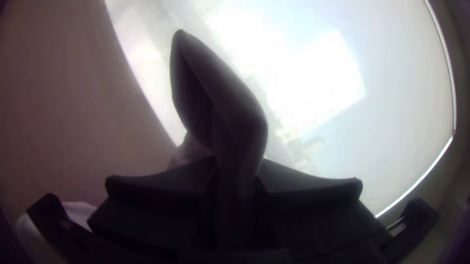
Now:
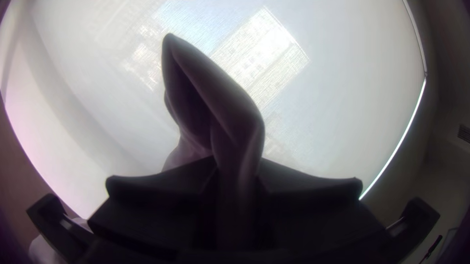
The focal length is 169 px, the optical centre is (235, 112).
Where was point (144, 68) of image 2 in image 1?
[272, 73]
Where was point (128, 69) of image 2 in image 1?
[260, 69]
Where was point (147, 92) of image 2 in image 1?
[269, 88]
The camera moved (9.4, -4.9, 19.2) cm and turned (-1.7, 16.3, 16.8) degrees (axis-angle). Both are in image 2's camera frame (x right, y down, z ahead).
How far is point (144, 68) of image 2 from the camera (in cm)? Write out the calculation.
In image 1: (272, 73)
Lens distortion: too large to triangulate
Depth by eye ≈ 25.4 cm
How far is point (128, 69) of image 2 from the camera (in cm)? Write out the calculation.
In image 1: (260, 69)
Lens distortion: too large to triangulate
Depth by eye ≈ 24.8 cm
